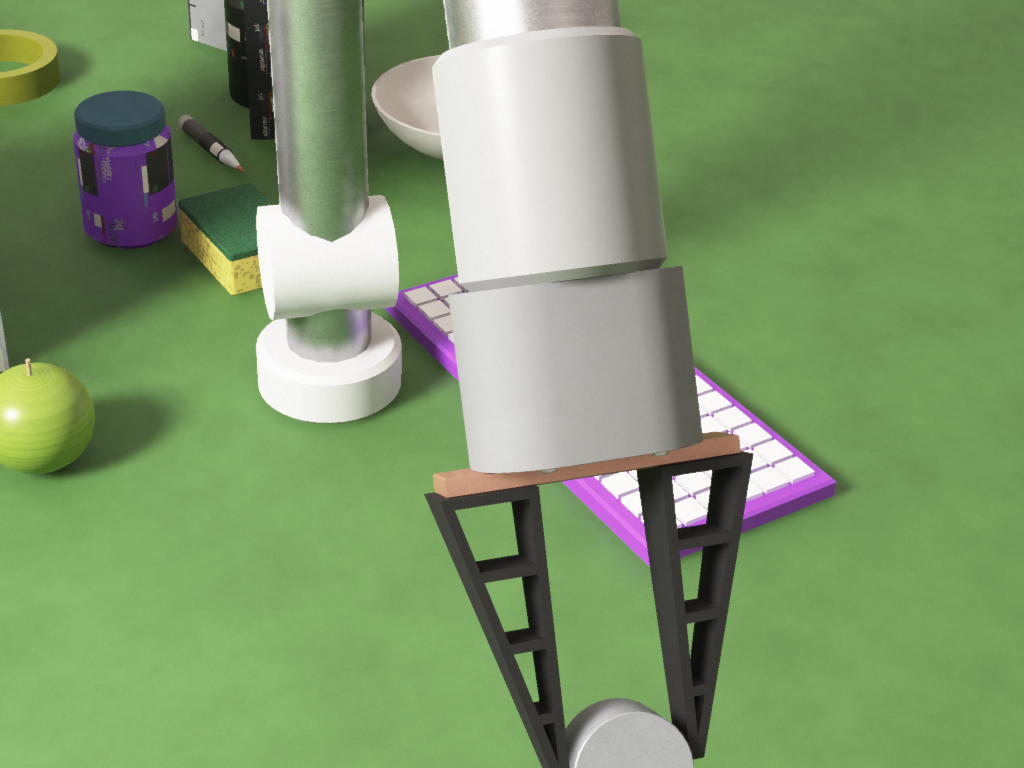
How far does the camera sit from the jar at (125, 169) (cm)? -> 113.5 centimetres
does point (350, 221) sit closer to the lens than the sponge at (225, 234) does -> Yes
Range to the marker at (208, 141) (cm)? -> 129.0 centimetres
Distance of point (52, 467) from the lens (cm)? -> 95.0 centimetres
